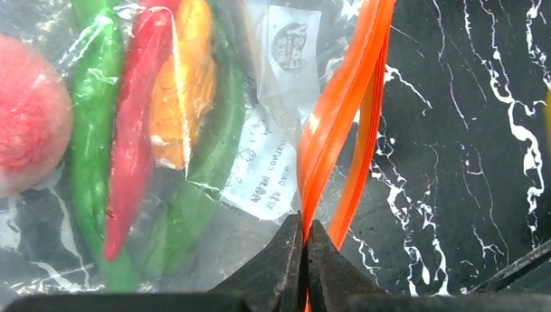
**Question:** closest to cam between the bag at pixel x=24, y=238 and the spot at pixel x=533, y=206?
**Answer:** the bag at pixel x=24, y=238

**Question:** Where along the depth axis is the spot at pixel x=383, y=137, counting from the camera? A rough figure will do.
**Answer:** 11 inches

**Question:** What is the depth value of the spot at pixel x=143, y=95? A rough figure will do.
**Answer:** 9 inches

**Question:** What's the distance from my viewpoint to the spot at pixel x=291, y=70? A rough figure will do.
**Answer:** 10 inches

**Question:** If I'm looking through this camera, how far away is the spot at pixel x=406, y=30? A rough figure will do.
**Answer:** 11 inches

